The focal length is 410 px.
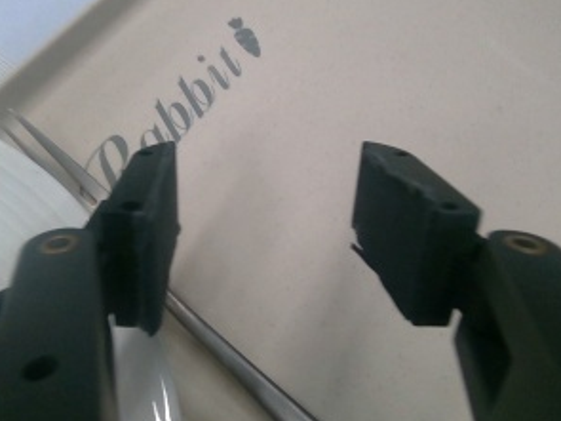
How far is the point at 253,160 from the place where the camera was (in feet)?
0.510

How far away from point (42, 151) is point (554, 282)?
151mm

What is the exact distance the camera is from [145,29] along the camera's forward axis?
0.163 meters

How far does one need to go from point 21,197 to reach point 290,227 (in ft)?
0.284

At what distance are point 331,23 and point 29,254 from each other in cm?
15.3

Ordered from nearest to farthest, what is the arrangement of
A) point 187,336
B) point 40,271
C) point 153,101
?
point 40,271, point 187,336, point 153,101

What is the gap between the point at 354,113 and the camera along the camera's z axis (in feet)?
0.549

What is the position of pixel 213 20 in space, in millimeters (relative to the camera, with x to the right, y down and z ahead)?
(-28, -80, 170)

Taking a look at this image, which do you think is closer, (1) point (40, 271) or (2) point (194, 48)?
(1) point (40, 271)

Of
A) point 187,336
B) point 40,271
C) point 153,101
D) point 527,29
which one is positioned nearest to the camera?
point 40,271

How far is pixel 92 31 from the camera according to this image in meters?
0.157

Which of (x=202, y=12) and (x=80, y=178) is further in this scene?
(x=202, y=12)

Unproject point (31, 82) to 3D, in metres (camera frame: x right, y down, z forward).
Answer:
(-0.093, -0.048, 0.145)

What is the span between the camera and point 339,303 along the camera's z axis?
14.6 cm

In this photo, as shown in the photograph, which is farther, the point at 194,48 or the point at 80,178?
the point at 194,48

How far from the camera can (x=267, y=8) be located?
176mm

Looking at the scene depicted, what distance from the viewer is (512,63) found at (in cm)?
18.8

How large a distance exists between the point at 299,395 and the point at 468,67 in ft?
0.488

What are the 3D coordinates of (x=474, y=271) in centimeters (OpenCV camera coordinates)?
(3.7, 1.2, 8.3)

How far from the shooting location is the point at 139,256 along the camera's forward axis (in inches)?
3.04

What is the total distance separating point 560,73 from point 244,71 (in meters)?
0.139

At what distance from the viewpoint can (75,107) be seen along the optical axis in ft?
0.483

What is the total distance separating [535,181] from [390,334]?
87mm
